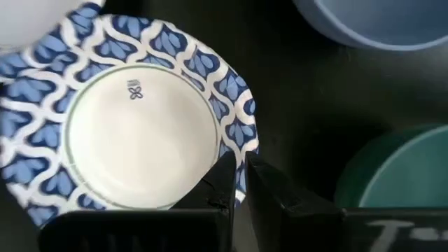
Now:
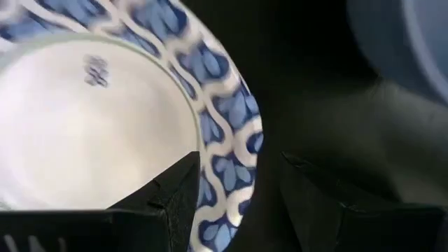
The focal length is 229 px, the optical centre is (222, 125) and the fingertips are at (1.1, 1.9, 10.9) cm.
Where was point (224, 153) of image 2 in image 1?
[231, 121]
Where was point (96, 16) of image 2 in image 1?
[131, 52]
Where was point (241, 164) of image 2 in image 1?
[244, 124]
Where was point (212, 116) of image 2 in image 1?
[217, 98]
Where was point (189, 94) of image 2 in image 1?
[199, 88]
